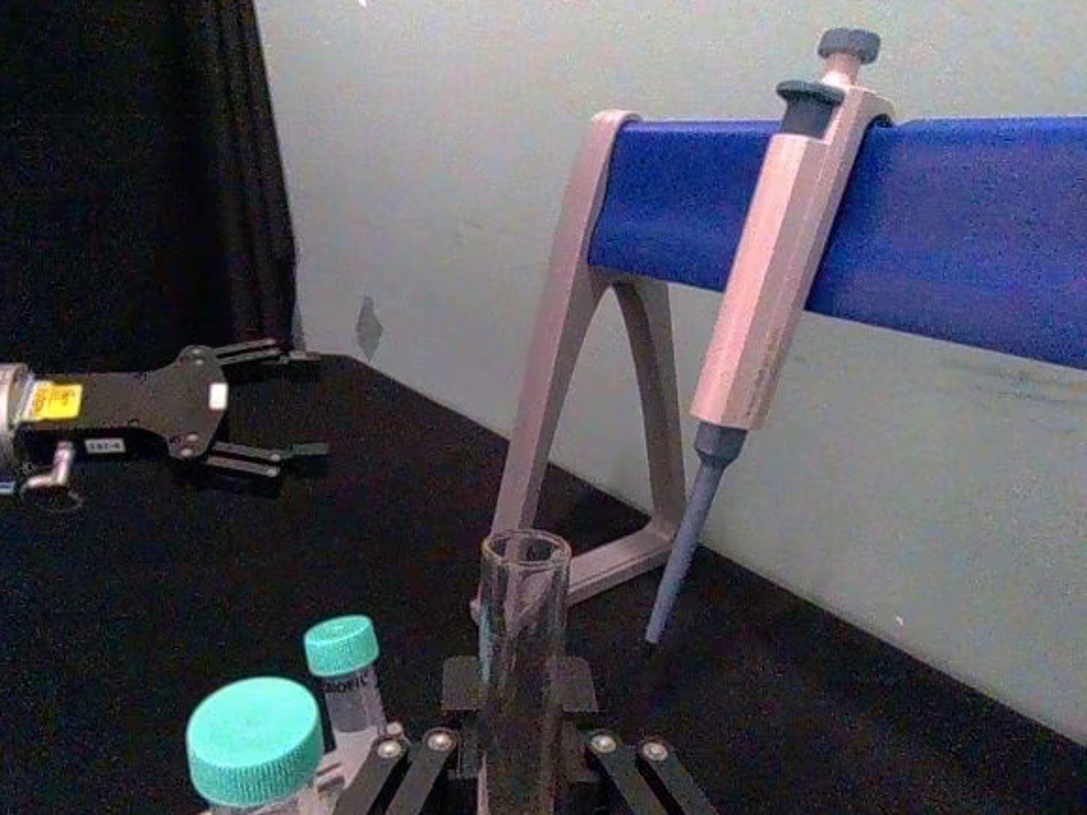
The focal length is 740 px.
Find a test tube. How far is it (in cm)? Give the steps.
Position in the image: (520, 549)
Edges: (481, 677), (558, 681)
Size in pixels = sqrt((558 - 481)^2 + (681 - 677)^2) = 77 px
True size ≈ 1.5 cm
Depth = focal length * true size / size in pixels = 740 * 1.5 / 77 = 14.4 cm
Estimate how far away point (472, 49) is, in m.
0.585
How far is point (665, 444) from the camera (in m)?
0.455
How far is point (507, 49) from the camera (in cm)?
55.3
